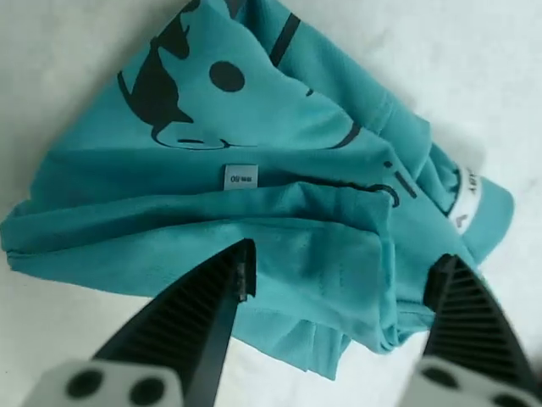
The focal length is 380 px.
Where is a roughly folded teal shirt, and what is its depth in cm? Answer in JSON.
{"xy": [254, 170], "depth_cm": 15.0}
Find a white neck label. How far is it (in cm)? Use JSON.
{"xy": [464, 198], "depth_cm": 14.3}
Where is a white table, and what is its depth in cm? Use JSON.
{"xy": [69, 50], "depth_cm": 15.0}
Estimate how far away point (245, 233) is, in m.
0.141
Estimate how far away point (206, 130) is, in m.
0.144
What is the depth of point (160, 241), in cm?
14.3
